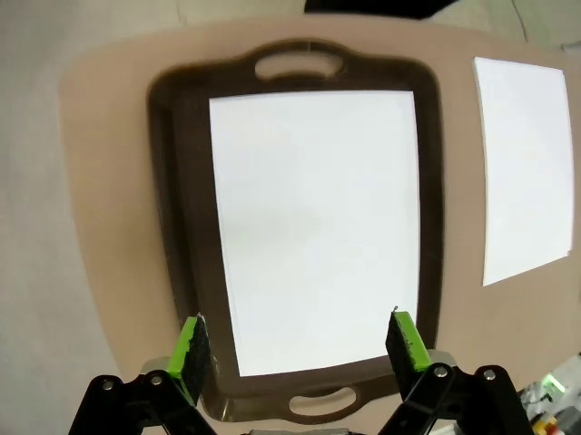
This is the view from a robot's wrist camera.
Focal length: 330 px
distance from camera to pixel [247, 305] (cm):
33.7
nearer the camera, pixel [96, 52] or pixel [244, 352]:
pixel [96, 52]
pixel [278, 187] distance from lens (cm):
32.0
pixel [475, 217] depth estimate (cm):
36.1
